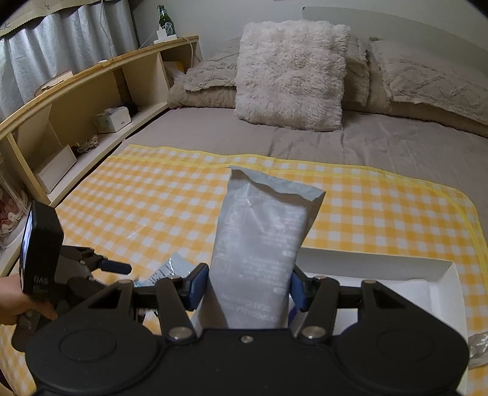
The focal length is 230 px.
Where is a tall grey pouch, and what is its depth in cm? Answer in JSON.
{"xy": [267, 216], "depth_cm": 11.5}
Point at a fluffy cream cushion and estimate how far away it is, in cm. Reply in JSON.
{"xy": [290, 63], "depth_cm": 54.0}
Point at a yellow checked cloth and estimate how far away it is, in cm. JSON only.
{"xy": [149, 204], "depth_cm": 45.7}
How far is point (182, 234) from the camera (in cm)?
39.5
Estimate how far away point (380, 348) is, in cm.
4.4
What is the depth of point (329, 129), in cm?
58.7
